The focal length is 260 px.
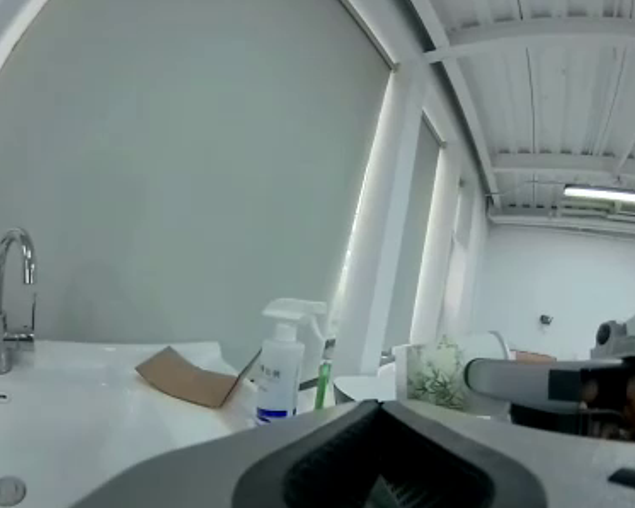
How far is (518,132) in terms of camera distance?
85.10 inches

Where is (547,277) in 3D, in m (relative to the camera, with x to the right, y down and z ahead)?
(3.533, 0.300, 2.965)

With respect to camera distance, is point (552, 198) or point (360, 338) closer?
point (360, 338)

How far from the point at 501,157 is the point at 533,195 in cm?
112.3

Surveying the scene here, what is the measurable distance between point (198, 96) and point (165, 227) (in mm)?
445

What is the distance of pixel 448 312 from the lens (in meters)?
2.823

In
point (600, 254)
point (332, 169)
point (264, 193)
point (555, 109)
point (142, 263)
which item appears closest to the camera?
point (142, 263)

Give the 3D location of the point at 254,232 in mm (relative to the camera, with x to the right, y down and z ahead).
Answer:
(-250, -85, 1038)

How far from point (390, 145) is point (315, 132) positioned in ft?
1.776

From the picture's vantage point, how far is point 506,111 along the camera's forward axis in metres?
1.971

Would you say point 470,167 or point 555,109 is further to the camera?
point 470,167

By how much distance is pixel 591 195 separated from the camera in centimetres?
193.6

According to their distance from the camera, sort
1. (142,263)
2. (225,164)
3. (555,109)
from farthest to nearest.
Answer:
(555,109) → (225,164) → (142,263)

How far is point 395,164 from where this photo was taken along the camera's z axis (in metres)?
1.444

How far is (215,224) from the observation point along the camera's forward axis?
3.001 feet

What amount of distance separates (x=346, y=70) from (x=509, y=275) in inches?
148.97

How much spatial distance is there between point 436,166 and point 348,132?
1449 mm

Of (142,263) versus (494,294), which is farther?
(494,294)

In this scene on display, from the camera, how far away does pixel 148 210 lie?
749 millimetres

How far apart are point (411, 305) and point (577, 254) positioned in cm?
326.2

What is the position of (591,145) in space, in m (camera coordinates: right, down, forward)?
(2.897, -1.323, 1.725)

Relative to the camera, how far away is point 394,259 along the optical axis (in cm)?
148.7

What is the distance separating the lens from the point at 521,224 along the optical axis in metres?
3.326
